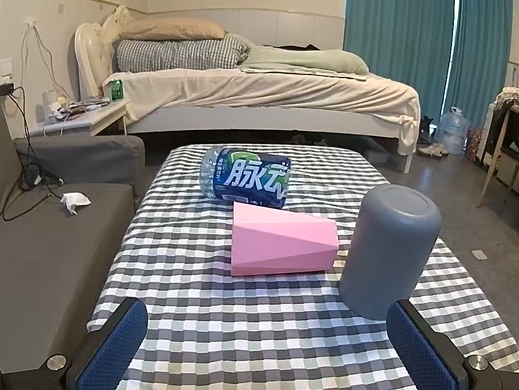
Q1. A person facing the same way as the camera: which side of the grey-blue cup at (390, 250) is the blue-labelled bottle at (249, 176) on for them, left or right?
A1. left

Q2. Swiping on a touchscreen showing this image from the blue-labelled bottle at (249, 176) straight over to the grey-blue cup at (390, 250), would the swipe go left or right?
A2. right

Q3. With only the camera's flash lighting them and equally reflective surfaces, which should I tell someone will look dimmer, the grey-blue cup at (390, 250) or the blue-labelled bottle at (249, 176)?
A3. the blue-labelled bottle

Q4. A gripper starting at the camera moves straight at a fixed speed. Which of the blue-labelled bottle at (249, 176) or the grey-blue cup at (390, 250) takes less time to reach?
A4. the grey-blue cup

